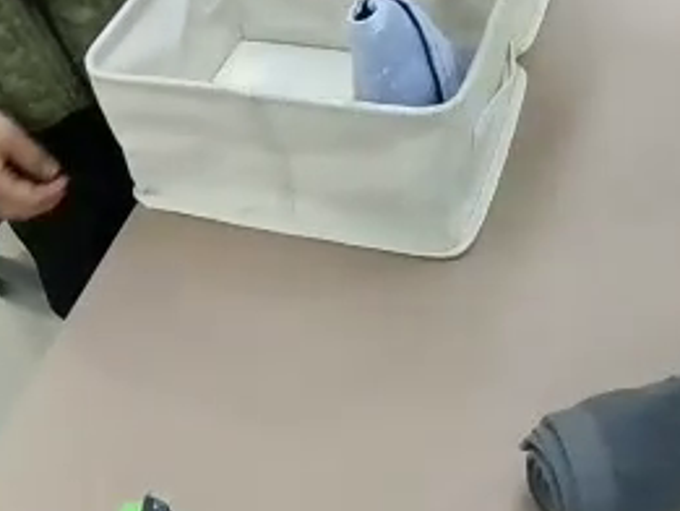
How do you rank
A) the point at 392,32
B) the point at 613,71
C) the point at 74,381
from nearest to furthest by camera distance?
the point at 392,32 < the point at 74,381 < the point at 613,71

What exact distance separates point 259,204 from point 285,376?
138 mm

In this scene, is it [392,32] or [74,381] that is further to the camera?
[74,381]

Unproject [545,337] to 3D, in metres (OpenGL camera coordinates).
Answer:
(0.136, -0.055, -0.616)

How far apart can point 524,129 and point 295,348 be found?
0.859 ft

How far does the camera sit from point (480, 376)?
604 millimetres

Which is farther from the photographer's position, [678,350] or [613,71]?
[613,71]

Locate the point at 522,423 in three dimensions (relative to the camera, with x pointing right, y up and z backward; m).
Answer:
(0.114, -0.106, -0.579)

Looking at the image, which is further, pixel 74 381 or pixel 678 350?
pixel 74 381

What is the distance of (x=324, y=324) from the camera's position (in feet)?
2.116

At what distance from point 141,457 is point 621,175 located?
0.405 m

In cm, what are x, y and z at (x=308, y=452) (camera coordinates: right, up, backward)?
(-2.0, -12.4, -58.6)

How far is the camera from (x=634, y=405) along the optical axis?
0.493 meters

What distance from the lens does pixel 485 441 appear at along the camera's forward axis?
1.882 ft

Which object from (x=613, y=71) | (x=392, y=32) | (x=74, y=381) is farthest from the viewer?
(x=613, y=71)

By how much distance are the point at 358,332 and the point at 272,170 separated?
0.415ft

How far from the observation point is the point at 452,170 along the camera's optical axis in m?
0.612

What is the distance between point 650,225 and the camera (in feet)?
2.169

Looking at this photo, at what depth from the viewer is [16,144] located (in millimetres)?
685

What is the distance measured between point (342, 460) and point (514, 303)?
0.525 ft

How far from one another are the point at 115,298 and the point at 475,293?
26.2 cm

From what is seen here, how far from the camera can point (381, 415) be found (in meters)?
0.595

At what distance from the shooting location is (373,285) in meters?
0.661
